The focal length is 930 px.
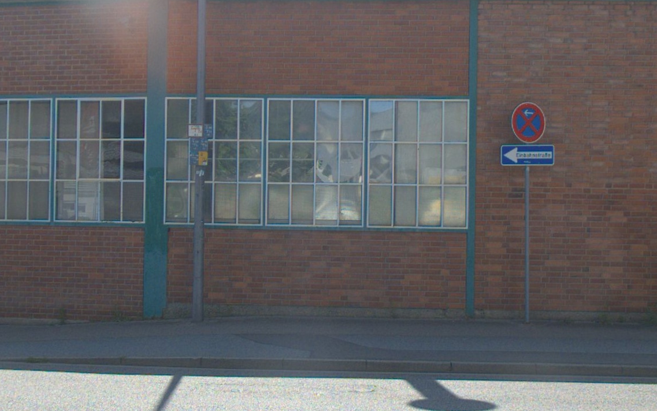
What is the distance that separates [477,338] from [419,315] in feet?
6.63

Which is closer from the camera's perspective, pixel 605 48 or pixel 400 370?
pixel 400 370

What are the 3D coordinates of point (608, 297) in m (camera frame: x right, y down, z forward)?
(4.38, 1.38, 14.74)

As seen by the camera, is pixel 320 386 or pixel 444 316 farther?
pixel 444 316

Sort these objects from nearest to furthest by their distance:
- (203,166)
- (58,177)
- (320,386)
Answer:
1. (320,386)
2. (203,166)
3. (58,177)

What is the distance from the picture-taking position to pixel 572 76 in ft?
48.6

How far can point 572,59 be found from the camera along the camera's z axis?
14836 mm

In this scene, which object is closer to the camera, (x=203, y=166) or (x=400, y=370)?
(x=400, y=370)

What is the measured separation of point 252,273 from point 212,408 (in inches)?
258

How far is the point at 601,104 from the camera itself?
1478 cm

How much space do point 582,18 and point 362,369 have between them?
22.7 feet

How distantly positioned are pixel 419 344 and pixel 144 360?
3.61m

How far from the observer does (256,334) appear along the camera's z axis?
1313 centimetres

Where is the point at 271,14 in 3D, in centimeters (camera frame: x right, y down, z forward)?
(-91, -293, 1495)

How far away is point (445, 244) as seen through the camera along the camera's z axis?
14.9 m

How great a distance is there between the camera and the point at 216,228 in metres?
14.9

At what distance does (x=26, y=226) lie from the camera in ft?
50.3

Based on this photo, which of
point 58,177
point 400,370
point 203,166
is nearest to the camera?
point 400,370

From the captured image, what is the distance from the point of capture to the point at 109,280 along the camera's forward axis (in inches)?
595

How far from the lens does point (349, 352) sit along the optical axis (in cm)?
1175

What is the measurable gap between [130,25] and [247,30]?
1.87m

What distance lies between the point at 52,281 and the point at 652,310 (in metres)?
9.60

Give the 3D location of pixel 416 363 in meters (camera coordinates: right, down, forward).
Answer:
(1.04, 1.79, 11.10)
